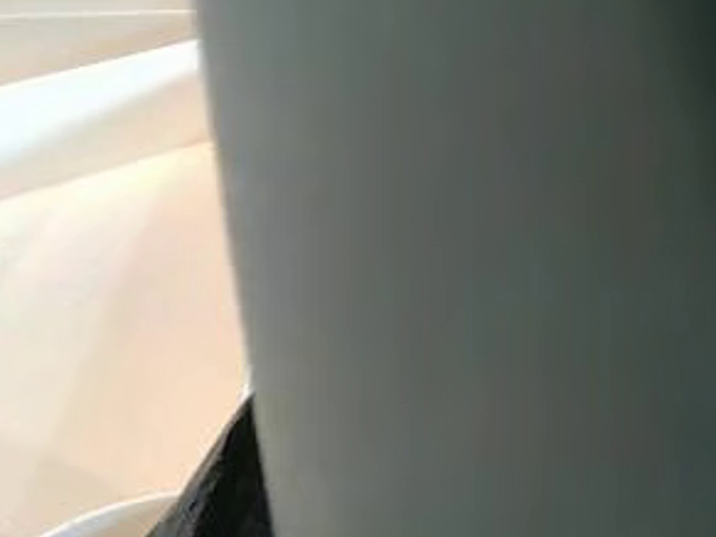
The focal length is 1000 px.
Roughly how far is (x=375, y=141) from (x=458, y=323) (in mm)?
10

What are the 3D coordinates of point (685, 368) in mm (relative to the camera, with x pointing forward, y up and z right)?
(46, -5, 16)

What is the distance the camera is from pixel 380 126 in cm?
5.0

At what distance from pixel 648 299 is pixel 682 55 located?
0.012m

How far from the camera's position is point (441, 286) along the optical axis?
0.050 meters

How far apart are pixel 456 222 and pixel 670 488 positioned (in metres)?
0.018

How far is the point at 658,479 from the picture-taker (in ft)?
0.161

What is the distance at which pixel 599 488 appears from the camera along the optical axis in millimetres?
50

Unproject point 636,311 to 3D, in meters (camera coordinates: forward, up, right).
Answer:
(0.046, -0.002, 0.013)

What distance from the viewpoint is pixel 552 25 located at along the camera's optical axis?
43 millimetres

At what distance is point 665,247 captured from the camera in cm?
4.4

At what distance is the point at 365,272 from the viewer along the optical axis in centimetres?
5.3

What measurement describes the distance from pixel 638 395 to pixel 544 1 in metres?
0.020

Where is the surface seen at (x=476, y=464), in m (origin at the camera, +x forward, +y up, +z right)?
(0.053, -0.011, 0.007)

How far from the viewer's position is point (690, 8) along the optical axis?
1.58 inches

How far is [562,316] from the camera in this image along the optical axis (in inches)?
1.86
